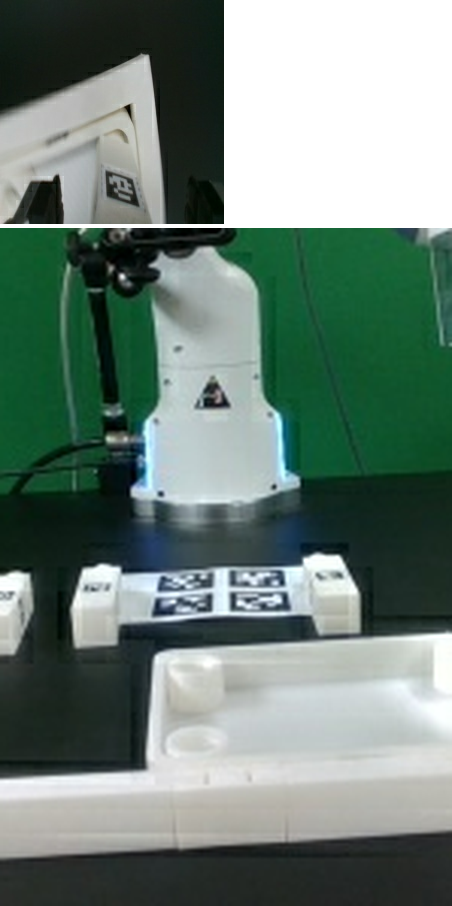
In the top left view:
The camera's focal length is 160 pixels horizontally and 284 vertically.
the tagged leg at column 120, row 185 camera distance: 10.1 centimetres.
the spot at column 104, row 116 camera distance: 15.1 centimetres.
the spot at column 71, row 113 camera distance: 14.6 centimetres.
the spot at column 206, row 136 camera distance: 18.8 centimetres.
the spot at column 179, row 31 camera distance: 17.1 centimetres.
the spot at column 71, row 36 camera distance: 16.4 centimetres.
